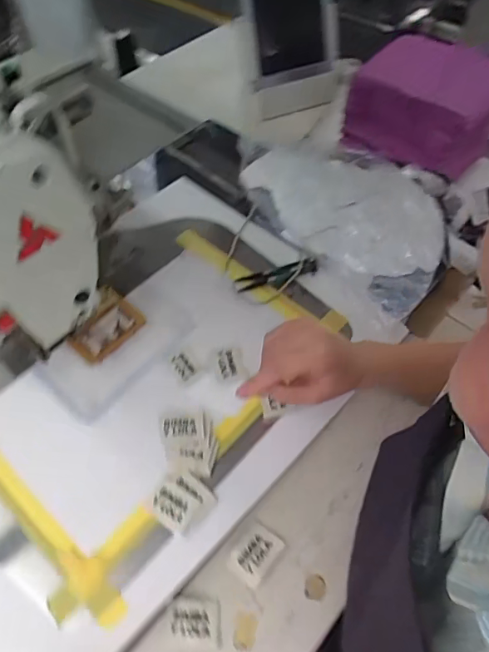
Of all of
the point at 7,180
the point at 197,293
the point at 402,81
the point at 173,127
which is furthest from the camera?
the point at 173,127

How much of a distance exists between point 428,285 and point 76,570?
48.4 cm

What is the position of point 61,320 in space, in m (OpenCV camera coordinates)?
(-0.169, -0.005, 0.443)

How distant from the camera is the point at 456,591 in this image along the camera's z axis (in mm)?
224

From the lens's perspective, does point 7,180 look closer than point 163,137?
Yes

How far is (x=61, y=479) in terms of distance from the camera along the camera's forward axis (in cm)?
52.3

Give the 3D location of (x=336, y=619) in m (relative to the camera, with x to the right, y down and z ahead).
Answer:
(0.078, 0.251, 0.409)

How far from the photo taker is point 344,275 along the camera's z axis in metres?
0.596

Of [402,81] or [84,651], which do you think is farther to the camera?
[402,81]

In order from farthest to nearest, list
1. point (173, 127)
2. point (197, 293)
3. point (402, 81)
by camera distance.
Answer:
1. point (173, 127)
2. point (402, 81)
3. point (197, 293)

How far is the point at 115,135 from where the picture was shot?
790 mm

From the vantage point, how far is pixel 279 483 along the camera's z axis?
46.7 centimetres

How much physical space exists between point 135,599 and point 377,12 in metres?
2.835

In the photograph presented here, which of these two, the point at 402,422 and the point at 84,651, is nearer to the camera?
the point at 84,651

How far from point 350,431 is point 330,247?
0.246m

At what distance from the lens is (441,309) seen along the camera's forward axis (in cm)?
58.7

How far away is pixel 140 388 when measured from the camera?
507 mm

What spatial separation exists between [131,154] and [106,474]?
0.543 metres

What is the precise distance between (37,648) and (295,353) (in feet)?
1.025

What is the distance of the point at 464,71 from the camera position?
2.159ft

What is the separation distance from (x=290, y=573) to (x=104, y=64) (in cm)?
112.8

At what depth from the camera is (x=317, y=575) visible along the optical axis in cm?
42.8

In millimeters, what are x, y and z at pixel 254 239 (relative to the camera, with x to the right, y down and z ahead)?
(13, -114, 638)
